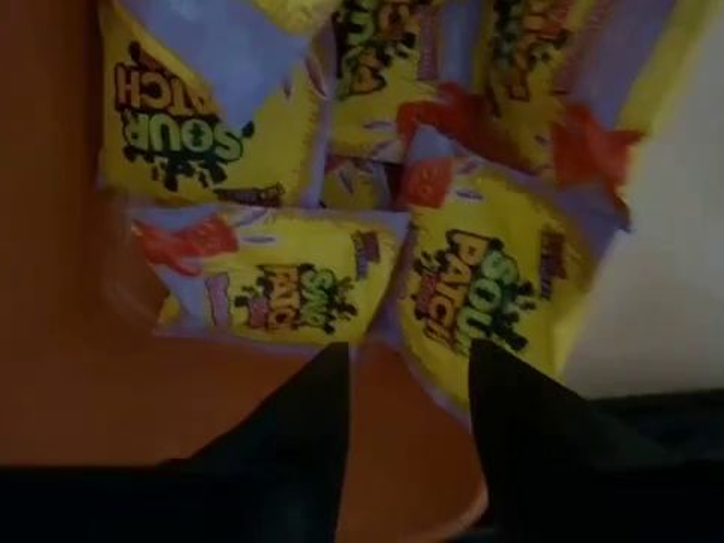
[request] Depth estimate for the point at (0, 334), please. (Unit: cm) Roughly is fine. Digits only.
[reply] 12
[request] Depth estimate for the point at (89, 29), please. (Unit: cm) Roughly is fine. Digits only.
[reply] 13
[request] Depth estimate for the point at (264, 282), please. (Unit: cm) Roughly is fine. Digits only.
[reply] 16
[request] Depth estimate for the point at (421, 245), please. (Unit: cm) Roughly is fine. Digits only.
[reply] 15
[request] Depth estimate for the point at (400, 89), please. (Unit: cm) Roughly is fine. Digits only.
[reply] 15
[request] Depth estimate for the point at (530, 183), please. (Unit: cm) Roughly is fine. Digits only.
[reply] 13
